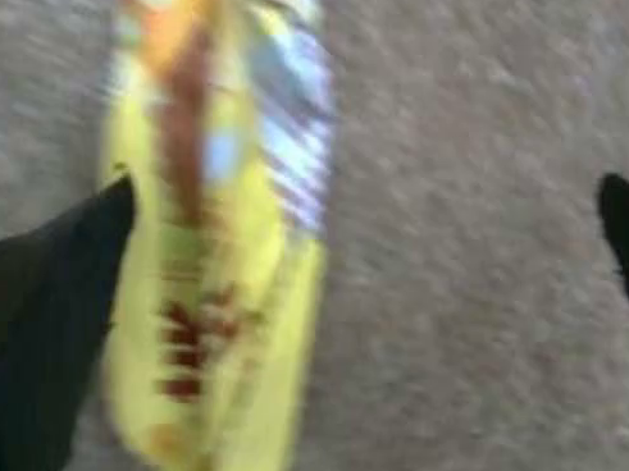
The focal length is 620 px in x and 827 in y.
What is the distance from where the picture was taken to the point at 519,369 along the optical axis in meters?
0.137

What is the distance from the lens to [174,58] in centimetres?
12.7

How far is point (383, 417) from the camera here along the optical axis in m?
0.140

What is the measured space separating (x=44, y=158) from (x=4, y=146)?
11 mm

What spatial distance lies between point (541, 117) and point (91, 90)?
109 mm

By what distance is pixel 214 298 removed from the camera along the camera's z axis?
126 millimetres

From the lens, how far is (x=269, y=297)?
12.7cm

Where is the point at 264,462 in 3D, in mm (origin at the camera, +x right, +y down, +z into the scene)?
(-11, 36, 132)

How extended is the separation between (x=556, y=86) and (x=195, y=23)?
81 mm

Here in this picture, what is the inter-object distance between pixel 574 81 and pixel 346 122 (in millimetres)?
53

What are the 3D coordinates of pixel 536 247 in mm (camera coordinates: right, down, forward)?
(49, 2, 139)

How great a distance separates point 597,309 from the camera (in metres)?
0.135

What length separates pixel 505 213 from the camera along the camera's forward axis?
14.0 centimetres

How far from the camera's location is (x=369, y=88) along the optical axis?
14.7 cm

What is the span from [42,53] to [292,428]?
95 mm

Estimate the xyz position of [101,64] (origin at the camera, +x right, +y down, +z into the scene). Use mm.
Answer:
(-54, -33, 157)

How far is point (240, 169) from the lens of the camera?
12.4cm

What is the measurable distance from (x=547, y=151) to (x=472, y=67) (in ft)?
0.074
